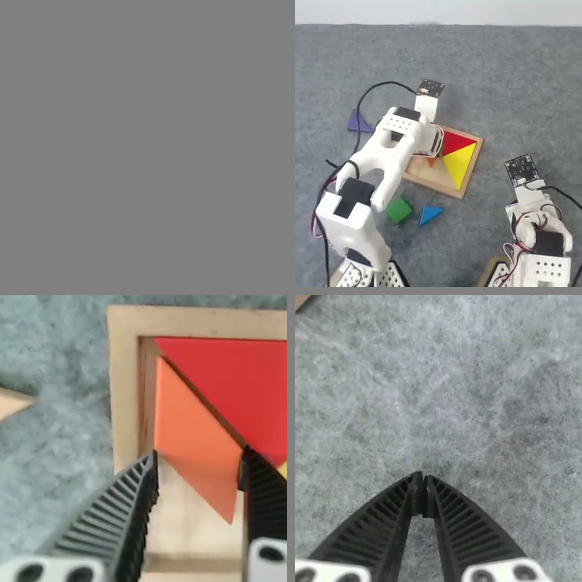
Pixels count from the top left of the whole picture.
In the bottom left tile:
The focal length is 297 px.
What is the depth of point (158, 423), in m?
0.117
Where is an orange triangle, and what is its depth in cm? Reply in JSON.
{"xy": [191, 444], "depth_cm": 12.0}
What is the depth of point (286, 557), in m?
0.072
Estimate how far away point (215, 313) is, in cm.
10.2
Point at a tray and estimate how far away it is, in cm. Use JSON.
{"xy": [123, 384], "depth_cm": 10.8}
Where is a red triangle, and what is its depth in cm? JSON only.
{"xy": [274, 391], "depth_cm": 11.2}
